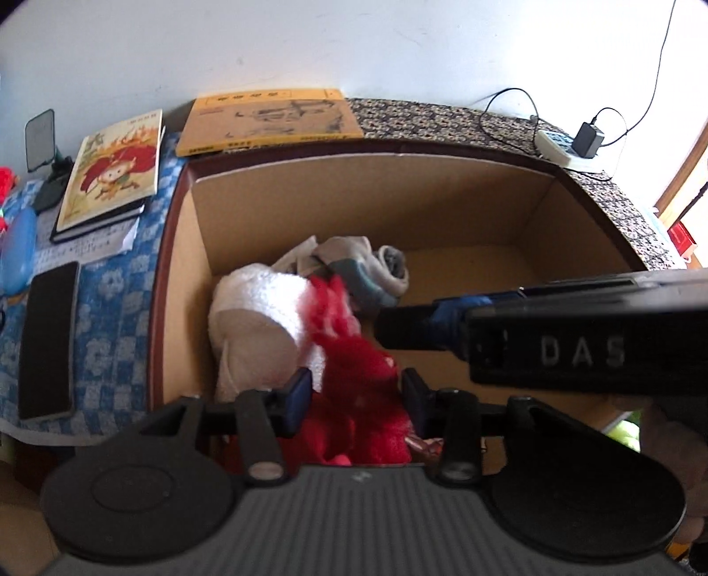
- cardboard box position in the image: (x=398, y=199)
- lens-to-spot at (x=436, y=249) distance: 314 mm.
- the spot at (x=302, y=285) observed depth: 187 mm.
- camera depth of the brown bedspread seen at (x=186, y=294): Not found.
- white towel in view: 1.
